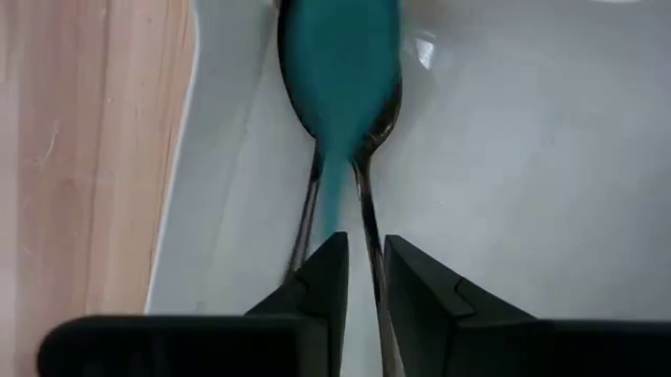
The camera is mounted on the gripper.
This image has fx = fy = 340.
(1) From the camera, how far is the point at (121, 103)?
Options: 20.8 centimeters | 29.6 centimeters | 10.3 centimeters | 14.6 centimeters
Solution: 14.6 centimeters
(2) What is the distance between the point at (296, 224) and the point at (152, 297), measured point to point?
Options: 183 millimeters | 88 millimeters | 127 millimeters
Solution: 88 millimeters
